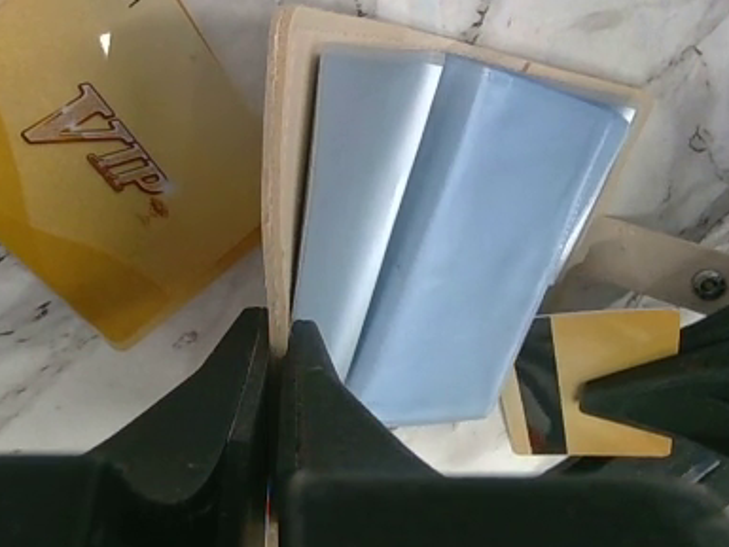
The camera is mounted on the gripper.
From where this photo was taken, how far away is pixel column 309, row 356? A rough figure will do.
Approx. 116 millimetres.

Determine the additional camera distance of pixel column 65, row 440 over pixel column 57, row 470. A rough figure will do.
Approx. 133 millimetres.

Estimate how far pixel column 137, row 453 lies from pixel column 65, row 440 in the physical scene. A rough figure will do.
Approx. 101 millimetres.

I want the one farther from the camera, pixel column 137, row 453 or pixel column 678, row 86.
Pixel column 678, row 86.

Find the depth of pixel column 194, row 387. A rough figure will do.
Approx. 102 millimetres.

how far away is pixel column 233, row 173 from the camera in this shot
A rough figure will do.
Approx. 157 millimetres.

